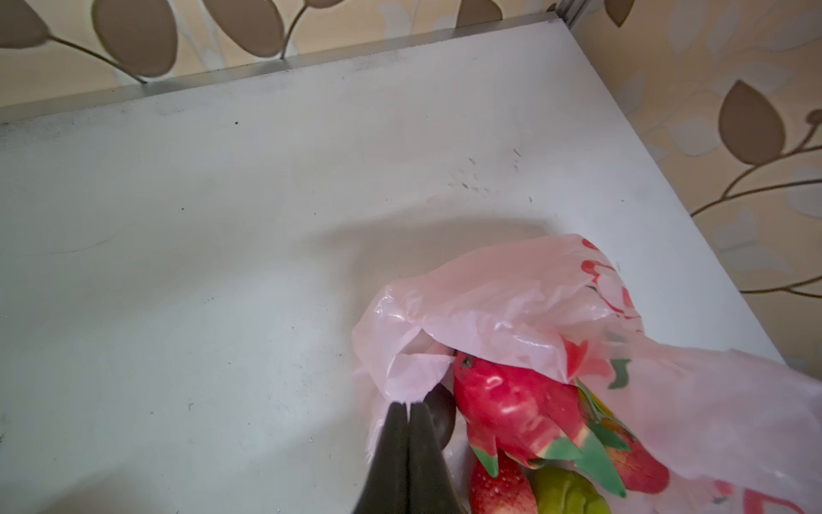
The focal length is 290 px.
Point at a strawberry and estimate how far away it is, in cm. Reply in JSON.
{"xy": [503, 495], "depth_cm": 23.5}
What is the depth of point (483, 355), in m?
0.208
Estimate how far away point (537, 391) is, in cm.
21.0
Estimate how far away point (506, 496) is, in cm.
23.4
